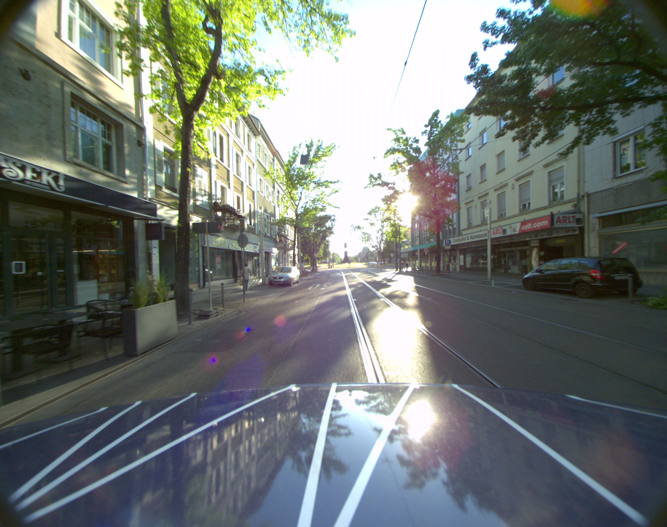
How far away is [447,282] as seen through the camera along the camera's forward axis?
18433 millimetres

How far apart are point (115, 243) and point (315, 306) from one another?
8277 mm

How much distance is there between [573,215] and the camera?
1408 centimetres

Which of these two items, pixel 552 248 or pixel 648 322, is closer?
pixel 648 322

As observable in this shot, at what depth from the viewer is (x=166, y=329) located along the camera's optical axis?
15.8 ft

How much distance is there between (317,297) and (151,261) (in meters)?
7.76

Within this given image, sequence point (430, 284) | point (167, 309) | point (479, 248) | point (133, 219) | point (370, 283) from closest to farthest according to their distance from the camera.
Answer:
point (167, 309) → point (133, 219) → point (430, 284) → point (370, 283) → point (479, 248)

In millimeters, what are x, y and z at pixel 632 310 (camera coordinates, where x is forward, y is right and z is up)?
(7424, 9450, -1413)

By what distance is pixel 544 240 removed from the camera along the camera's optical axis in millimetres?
16300

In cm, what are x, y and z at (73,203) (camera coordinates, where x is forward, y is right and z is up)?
(673, -752, 180)

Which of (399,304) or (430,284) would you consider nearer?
(399,304)

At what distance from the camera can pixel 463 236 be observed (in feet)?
89.4

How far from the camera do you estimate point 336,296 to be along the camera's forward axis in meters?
12.0

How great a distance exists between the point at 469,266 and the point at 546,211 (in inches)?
449

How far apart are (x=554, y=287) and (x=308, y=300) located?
10.9 meters

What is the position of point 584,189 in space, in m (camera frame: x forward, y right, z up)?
(13.60, 14.50, 4.42)

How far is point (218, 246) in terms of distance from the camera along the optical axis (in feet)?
52.9

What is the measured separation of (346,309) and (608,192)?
1561 centimetres

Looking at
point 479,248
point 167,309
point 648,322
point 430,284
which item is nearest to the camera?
point 167,309

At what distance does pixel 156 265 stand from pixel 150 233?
189 centimetres

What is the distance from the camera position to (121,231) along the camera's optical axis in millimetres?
9736

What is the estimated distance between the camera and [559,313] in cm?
741
